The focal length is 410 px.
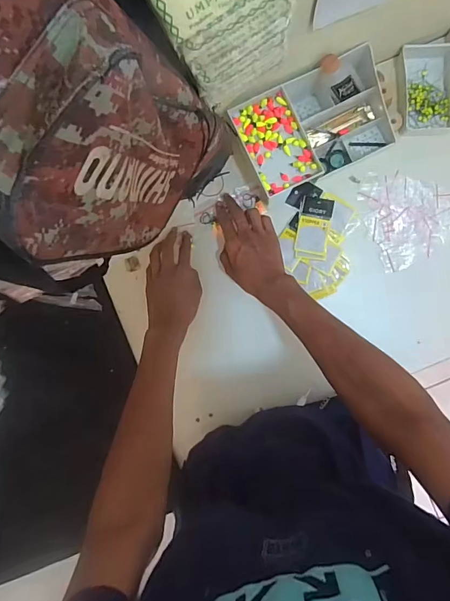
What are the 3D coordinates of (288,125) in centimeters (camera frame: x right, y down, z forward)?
(9.4, -25.8, 56.9)

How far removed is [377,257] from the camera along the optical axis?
0.662 m

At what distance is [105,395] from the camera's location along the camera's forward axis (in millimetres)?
711

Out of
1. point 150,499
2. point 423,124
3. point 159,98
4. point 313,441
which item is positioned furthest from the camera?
point 423,124

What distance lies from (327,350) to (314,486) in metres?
0.136

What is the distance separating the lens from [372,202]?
2.134ft

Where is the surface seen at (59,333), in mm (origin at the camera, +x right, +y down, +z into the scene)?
(-270, 48, 710)

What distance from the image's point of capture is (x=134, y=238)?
36.0 centimetres

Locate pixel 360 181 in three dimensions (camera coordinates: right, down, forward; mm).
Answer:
(227, -199, 649)

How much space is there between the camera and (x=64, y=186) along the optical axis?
23.5 cm

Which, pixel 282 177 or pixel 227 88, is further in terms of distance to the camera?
pixel 282 177

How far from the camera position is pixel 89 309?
698 millimetres

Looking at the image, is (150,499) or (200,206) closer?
(150,499)

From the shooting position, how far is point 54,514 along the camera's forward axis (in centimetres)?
70.8

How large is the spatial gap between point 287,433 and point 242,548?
21.5 cm

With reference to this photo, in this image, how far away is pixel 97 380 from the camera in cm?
71.2

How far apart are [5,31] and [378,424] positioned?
1.376 feet

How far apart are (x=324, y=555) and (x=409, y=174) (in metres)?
0.551

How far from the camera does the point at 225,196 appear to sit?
653mm

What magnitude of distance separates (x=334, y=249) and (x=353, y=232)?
0.048m

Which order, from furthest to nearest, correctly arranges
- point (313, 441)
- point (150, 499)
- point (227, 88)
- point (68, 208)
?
point (313, 441)
point (150, 499)
point (227, 88)
point (68, 208)

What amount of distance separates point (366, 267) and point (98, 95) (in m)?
0.555

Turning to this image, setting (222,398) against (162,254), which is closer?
(162,254)
